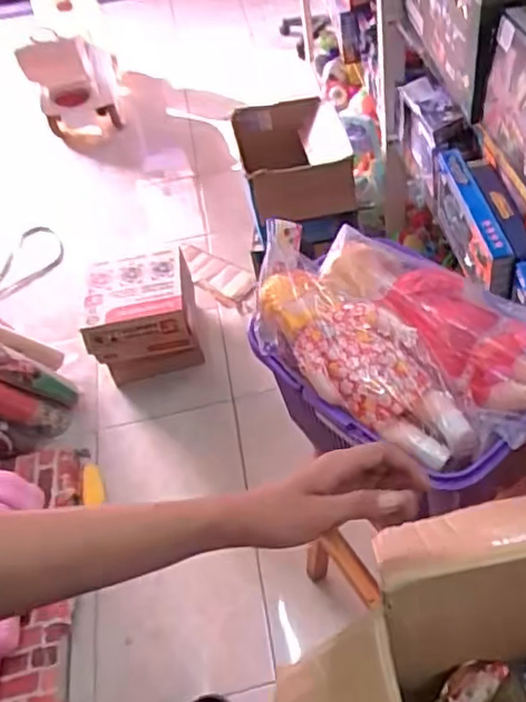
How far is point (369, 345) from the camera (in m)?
0.762
